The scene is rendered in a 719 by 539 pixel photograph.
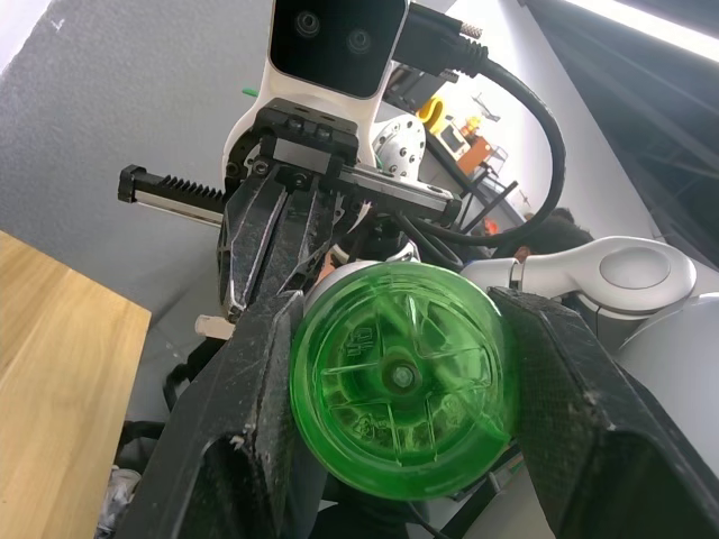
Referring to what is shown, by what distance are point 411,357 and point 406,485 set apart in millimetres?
23

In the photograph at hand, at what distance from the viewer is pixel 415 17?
0.453 ft

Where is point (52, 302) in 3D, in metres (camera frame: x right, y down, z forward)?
(-0.318, 0.039, 0.465)

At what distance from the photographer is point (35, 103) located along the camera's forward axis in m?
0.62

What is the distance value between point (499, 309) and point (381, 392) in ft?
0.10

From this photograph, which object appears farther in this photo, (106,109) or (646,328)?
(106,109)

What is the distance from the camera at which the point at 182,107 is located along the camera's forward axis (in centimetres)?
65.0

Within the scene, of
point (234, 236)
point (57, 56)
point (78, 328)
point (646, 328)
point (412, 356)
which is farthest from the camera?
point (57, 56)

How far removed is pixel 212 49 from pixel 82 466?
20.75 inches

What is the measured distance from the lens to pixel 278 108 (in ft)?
0.49

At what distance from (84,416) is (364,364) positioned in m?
0.40

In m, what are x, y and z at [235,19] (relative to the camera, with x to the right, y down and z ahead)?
(-0.162, -0.331, 0.596)

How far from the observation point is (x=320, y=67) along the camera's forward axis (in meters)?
0.15

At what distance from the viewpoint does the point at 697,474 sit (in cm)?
5.5

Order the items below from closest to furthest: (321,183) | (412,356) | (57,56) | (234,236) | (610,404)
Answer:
(610,404) → (412,356) → (234,236) → (321,183) → (57,56)

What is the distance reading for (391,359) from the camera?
84 mm

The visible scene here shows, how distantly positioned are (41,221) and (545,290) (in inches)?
29.50

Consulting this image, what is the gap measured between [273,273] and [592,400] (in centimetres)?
7.4

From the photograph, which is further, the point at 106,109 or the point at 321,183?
the point at 106,109

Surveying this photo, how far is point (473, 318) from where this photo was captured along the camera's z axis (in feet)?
0.28

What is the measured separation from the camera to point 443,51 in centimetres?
14.5

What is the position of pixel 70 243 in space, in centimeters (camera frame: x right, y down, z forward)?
(-47.8, -3.8, 74.2)

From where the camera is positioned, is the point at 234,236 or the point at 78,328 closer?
the point at 234,236
